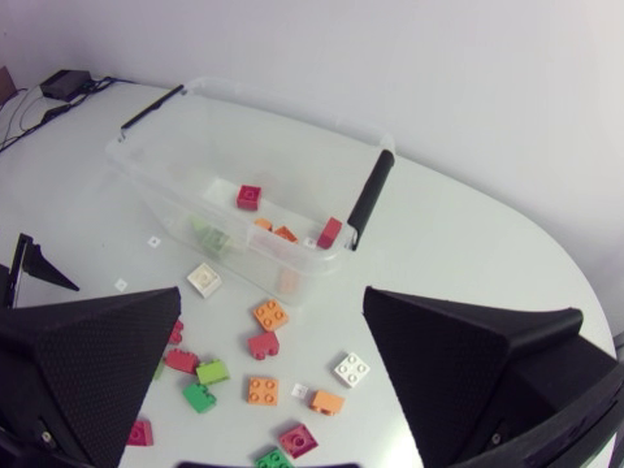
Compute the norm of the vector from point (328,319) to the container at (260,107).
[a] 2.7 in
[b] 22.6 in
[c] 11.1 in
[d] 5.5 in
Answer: c
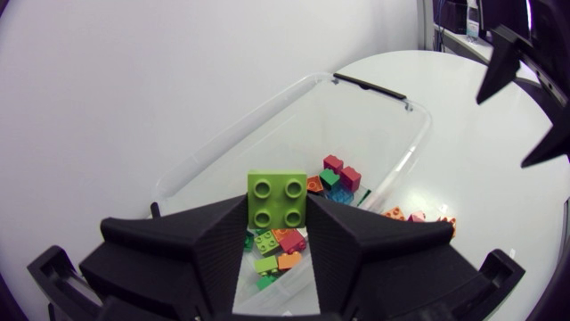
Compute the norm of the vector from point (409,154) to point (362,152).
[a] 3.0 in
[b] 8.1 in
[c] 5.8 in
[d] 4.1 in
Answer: c
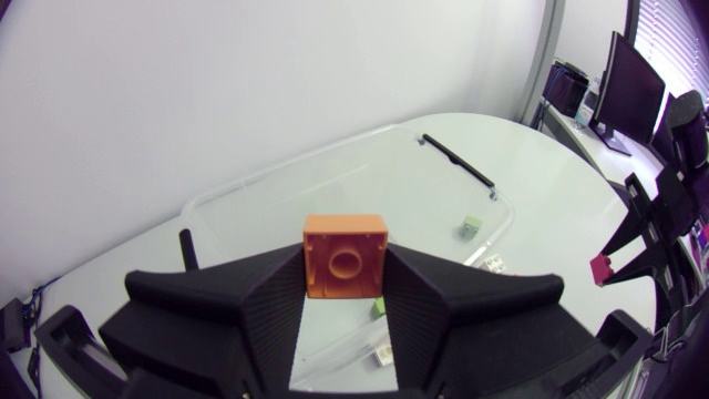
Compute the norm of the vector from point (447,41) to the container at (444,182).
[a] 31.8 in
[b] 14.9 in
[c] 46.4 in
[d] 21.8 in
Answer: d
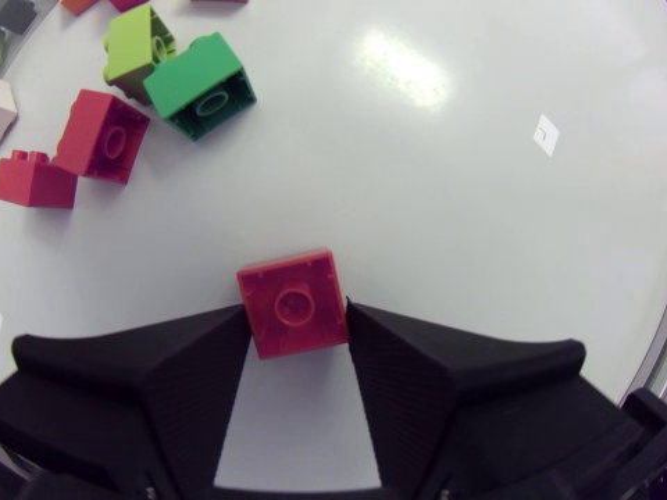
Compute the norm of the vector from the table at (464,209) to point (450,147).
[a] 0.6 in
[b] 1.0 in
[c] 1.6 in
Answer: b
